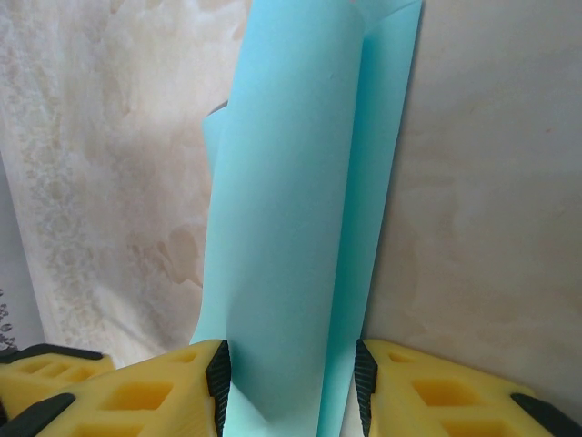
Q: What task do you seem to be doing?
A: I seem to be folding or picking up a sheet of paper with the gripper.
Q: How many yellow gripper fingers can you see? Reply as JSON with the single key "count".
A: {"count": 2}
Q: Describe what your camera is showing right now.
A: A light turquoise-blue piece of paper, curved and folded over on itself, lies on a beige, marbled surface. Two yellow gripper fingers with black tips reach in from the bottom, one on either side of the paper. A strip of grey shows past the edge of the surface on the left.
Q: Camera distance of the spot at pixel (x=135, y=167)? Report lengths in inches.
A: approx. 7.1 inches
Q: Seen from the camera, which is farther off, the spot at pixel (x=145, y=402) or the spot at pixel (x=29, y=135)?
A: the spot at pixel (x=29, y=135)
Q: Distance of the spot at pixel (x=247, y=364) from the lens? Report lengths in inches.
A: approx. 3.3 inches
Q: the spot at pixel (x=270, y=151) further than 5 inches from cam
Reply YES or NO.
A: NO
